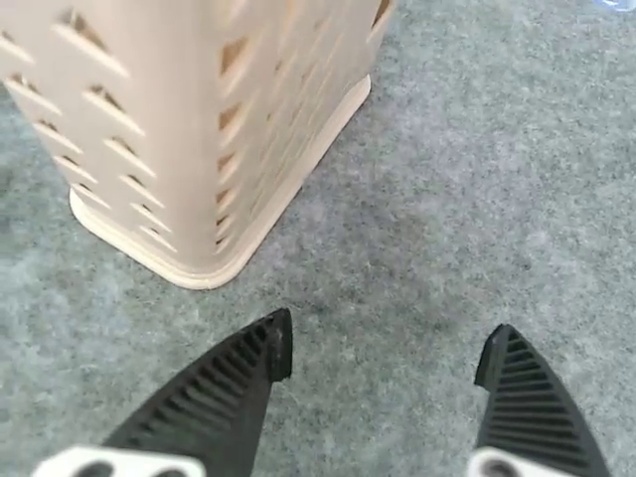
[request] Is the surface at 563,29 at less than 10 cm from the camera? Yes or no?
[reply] No
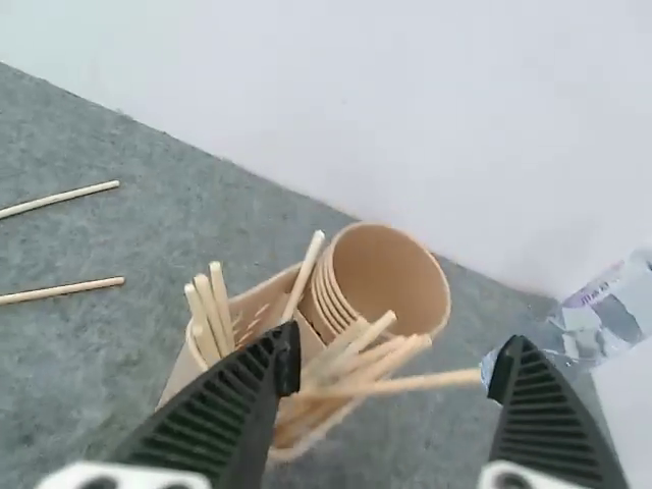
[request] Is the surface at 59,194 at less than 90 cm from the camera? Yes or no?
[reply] Yes
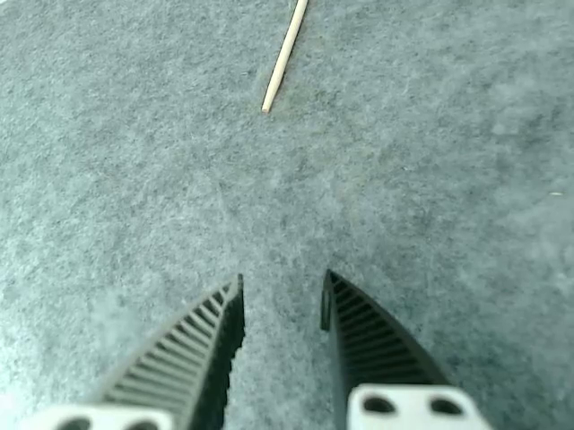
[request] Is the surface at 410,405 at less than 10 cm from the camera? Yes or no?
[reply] Yes
